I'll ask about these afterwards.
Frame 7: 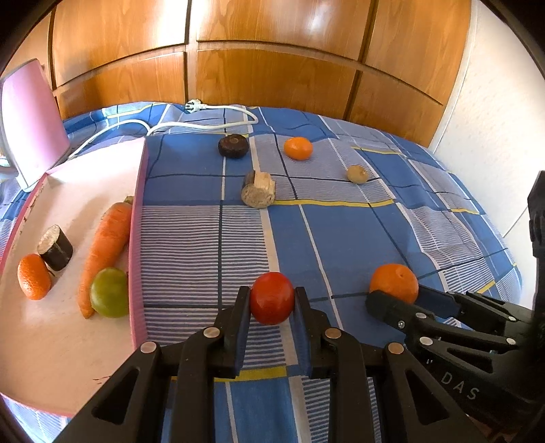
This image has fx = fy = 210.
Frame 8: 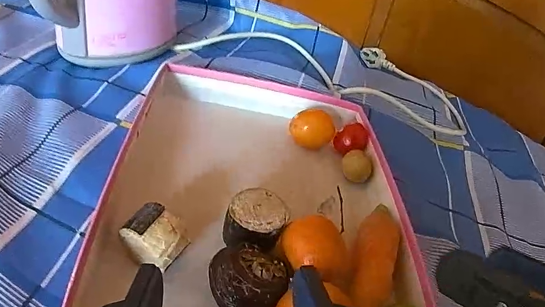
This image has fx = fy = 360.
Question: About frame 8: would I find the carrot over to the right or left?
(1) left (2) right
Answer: 2

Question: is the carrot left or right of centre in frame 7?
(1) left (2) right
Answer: 1

